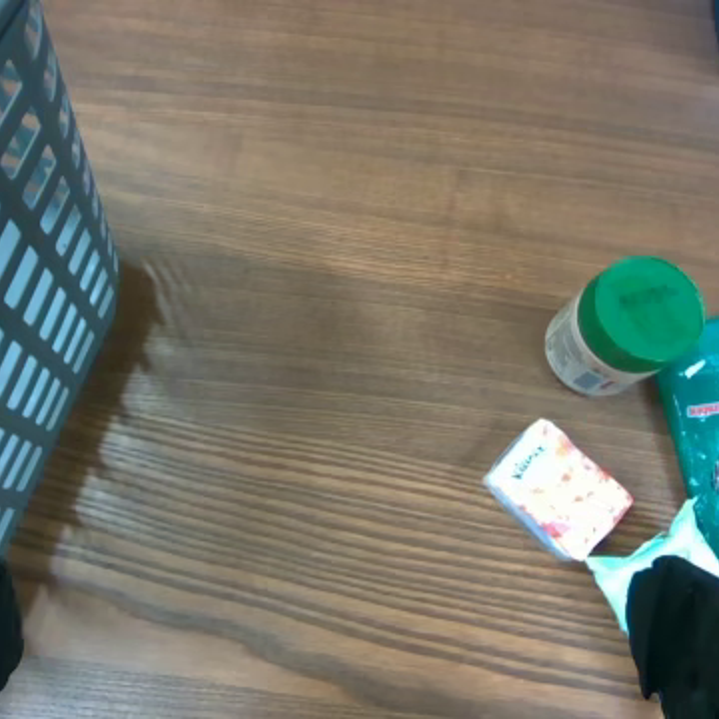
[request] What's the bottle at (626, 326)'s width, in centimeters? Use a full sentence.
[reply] The width of the bottle at (626, 326) is 6.4 cm.
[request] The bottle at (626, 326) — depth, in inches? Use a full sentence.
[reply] In camera coordinates, the bottle at (626, 326) has a depth of 14.4 in.
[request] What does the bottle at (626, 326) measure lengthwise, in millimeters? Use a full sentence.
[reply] A ruler laid along the bottle at (626, 326) would read about 96 mm.
